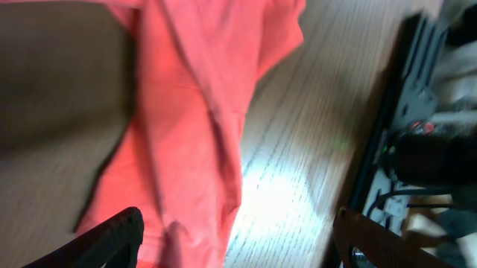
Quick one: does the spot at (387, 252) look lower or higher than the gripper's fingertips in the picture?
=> lower
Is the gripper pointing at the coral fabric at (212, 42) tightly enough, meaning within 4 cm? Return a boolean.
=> false
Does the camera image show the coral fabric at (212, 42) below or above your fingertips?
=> above
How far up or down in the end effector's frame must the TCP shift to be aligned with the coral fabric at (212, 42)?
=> 5.4 cm up
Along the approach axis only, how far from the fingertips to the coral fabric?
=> 13.0 cm
